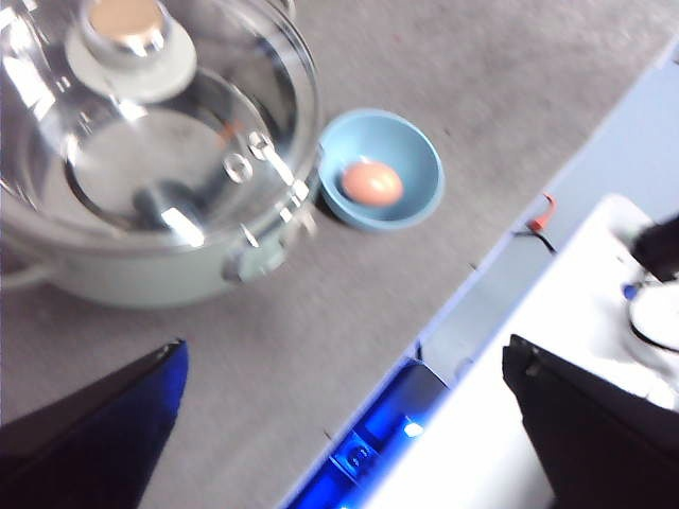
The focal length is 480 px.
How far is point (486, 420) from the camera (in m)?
0.434
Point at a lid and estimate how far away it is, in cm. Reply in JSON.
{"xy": [159, 124], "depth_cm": 40.9}
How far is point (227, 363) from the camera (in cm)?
39.7
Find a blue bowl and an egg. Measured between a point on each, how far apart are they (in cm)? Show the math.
Blue bowl: pixel (362, 135), depth ≈ 46.0 cm
Egg: pixel (371, 182), depth ≈ 45.2 cm
Offset across the image ≈ 4.8 cm
Depth offset = 46.0 - 45.2 = 0.8 cm
Total distance = √(offset across the image² + depth offset²) = √(4.8² + 0.8²) = 4.9 cm
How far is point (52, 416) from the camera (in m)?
0.088
